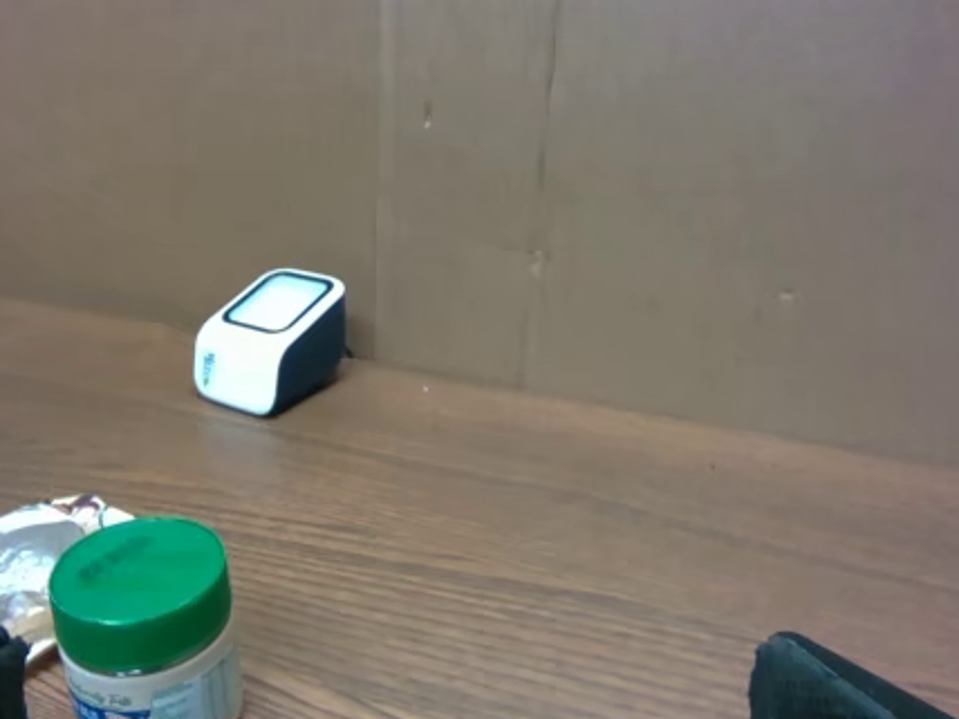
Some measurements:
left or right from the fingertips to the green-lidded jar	left
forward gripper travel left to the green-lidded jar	13.9 centimeters
